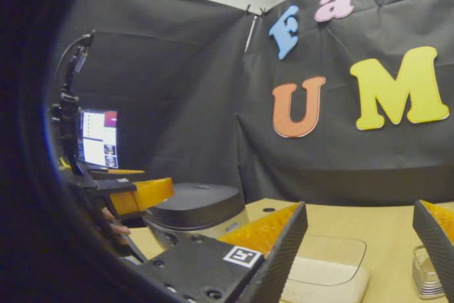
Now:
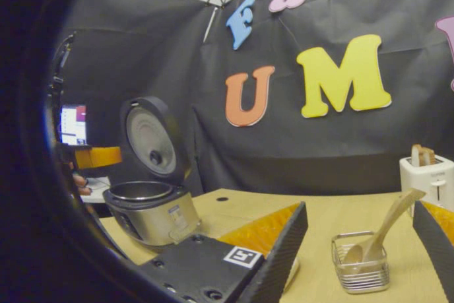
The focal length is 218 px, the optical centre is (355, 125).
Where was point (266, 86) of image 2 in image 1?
[317, 97]
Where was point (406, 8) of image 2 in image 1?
out of view
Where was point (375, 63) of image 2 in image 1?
[432, 75]
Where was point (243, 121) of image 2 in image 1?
[293, 132]
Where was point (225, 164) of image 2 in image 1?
[271, 174]
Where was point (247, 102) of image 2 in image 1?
[297, 113]
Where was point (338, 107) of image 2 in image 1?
[395, 120]
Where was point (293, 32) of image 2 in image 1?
[343, 42]
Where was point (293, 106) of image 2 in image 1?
[347, 118]
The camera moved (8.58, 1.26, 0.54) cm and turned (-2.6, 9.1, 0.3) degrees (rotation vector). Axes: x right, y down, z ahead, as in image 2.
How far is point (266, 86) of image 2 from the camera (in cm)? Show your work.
Same point in image 1: (317, 97)
Lens distortion: too large to triangulate
Depth by eye ≈ 94.2 cm
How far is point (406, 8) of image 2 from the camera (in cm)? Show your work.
Same point in image 1: out of view, so can't triangulate
Depth by eye ≈ 72.8 cm
